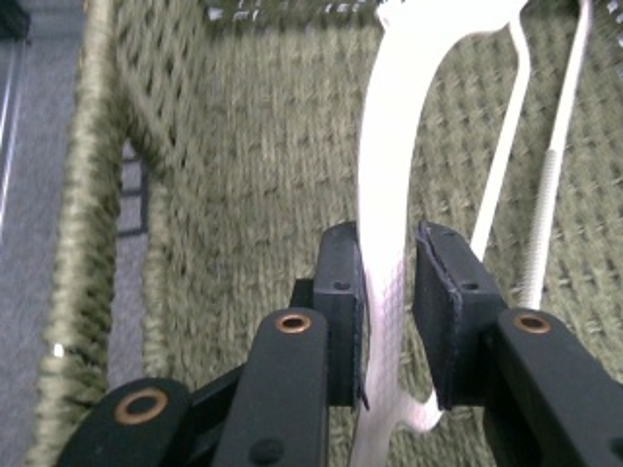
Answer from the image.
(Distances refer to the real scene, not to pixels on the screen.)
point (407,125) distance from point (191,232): 0.116 m
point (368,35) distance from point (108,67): 0.185 m
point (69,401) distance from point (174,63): 0.132 m
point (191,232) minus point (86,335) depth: 0.076 m
